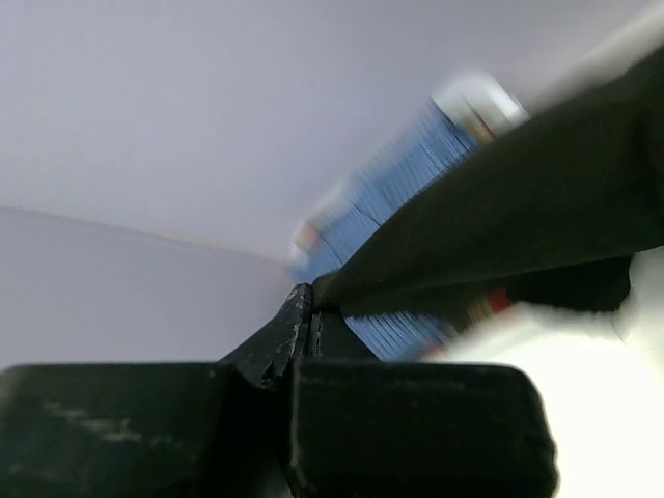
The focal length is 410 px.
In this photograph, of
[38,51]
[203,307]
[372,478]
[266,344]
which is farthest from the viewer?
[203,307]

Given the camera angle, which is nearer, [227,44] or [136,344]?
[227,44]

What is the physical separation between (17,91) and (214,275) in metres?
0.295

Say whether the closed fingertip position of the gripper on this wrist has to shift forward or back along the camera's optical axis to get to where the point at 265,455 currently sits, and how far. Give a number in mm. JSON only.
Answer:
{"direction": "back", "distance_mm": 90}

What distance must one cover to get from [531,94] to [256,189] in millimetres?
352

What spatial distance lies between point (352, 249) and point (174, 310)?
224 millimetres

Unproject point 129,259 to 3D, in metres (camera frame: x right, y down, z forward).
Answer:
(-0.241, 0.008, 0.481)

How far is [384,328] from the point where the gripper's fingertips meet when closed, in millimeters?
275

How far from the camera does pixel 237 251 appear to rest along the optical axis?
604 mm

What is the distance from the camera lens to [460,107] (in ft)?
1.441

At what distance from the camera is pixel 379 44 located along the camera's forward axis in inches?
14.83

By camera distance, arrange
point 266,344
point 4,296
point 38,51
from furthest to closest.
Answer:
point 4,296, point 38,51, point 266,344

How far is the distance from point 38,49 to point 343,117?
272mm

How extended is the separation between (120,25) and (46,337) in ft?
0.937

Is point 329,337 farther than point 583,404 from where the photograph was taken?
No

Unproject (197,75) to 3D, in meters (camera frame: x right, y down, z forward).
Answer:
(-0.117, -0.155, 0.354)

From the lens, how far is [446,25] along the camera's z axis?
37.9 centimetres

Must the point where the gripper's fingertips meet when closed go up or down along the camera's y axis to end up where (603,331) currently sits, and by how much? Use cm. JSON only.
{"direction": "down", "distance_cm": 5.9}

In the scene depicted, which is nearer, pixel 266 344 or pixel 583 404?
pixel 266 344

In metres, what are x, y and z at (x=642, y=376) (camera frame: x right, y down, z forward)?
(0.278, 0.110, 0.361)

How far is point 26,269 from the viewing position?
1.316ft

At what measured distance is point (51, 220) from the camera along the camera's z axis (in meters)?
0.444

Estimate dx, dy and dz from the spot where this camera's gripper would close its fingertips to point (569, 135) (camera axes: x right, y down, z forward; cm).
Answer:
(11.2, -6.9, 3.0)

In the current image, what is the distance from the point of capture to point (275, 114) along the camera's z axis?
41.5 cm

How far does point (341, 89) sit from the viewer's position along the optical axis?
41.1 cm

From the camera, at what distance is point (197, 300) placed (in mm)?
515

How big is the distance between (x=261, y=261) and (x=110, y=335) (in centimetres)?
25.3
